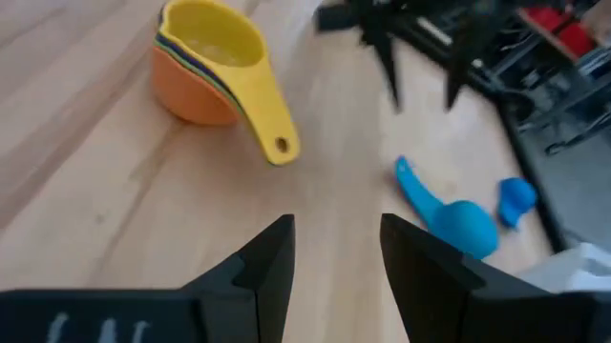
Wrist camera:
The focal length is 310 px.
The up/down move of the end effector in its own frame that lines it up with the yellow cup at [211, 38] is 7 centimeters up.
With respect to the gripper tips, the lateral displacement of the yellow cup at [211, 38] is 8 centimeters to the left.
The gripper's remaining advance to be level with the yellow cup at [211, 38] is 16 centimeters.
